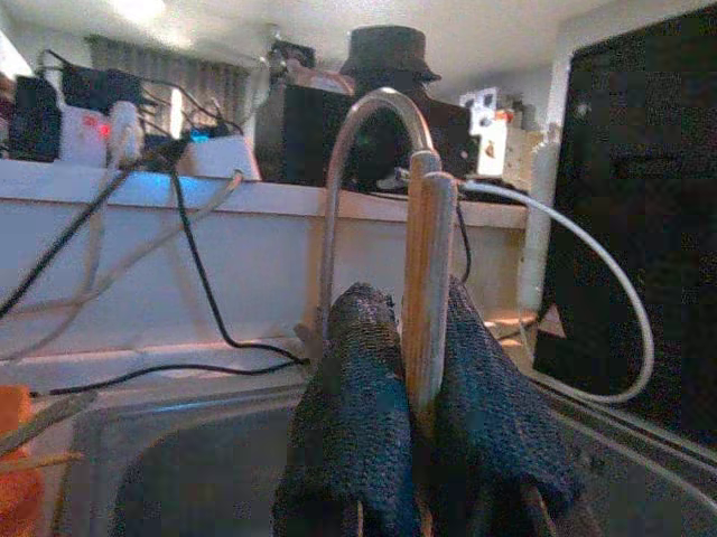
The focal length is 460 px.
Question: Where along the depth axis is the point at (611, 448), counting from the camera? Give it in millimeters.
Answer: About 477 millimeters.

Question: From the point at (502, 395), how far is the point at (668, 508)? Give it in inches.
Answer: About 19.5 inches.

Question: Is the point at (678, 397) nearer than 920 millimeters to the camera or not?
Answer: Yes.

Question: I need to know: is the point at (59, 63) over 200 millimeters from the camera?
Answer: Yes.

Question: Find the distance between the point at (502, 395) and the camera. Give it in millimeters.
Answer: About 62 millimeters.

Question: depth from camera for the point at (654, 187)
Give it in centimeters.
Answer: About 49.0 centimeters.

